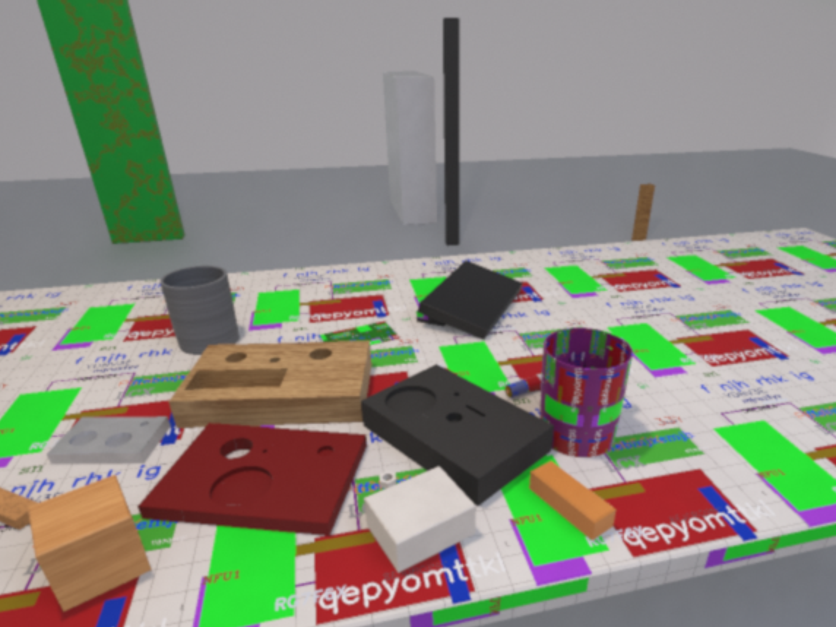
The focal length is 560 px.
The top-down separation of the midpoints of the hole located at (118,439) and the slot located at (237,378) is 10.9cm.
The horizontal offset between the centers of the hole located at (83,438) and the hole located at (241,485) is 17.1cm.
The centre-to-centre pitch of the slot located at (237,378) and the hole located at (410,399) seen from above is 17.4cm.
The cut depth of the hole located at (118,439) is 0.5cm.
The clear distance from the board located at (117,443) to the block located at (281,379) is 0.7cm.
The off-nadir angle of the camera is 65°.
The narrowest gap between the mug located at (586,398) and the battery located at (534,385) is 4.0cm.
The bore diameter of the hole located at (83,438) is 2.1cm.
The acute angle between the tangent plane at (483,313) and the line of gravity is 75°.
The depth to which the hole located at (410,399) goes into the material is 0.6cm.
